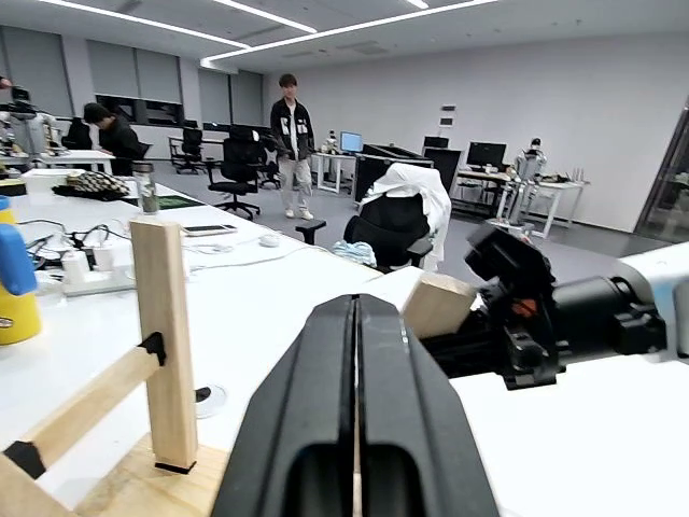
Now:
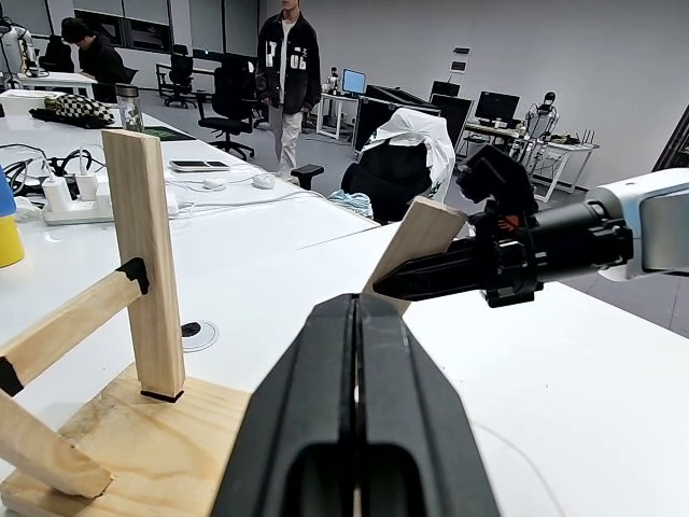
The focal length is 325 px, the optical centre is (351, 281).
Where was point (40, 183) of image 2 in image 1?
[60, 257]
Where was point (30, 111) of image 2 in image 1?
[52, 188]
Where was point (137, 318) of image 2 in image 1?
[154, 389]
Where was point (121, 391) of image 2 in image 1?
[135, 464]
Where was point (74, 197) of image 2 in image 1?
[92, 268]
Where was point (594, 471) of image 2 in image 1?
out of view
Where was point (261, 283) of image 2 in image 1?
[269, 342]
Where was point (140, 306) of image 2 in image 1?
[157, 377]
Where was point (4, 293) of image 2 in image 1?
[23, 367]
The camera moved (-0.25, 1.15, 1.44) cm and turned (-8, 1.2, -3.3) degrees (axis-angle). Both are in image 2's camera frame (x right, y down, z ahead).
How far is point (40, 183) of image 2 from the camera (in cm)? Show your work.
In image 1: (60, 257)
Lens distortion: small
With the camera's turn undone = (60, 257) rotated by (8, -1.2, 3.3) degrees = (43, 192)
Shift in y = 192 - 183 = 9 px, too small to triangulate
Estimated depth: about 62.1 cm
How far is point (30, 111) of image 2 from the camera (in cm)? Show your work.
In image 1: (52, 188)
Lens distortion: small
With the camera's turn undone = (52, 188) rotated by (8, -1.2, 3.3) degrees = (29, 115)
Shift in y = 115 - 111 = 4 px, too small to triangulate
Estimated depth: about 104.4 cm
